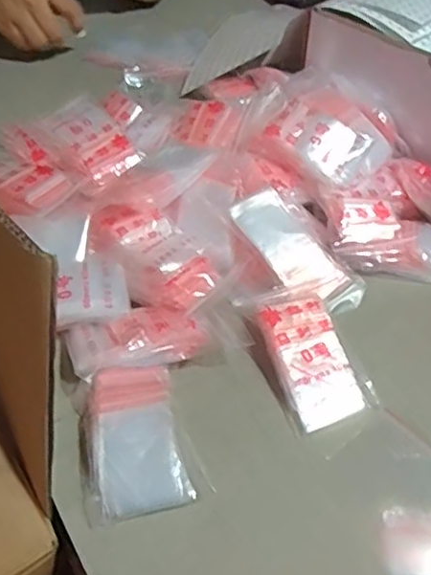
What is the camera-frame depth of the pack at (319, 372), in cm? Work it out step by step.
Edges: (278, 294), (339, 423)
Real span across the line of sight ≈ 9.1 cm
Apparent span = √((339 − 278)² + (423 − 294)²) = 143 px
Focal length ≈ 630 px
Distance = focal length × real span ÷ apparent span = 630 × 9.1 ÷ 143 = 40.1 cm
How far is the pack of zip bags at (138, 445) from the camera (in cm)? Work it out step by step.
Edges: (145, 366), (145, 515)
Real span across the line of sight ≈ 8.4 cm
Apparent span = 515 − 366 = 149 px
Distance = focal length × real span ÷ apparent span = 630 × 8.4 ÷ 149 = 35.5 cm
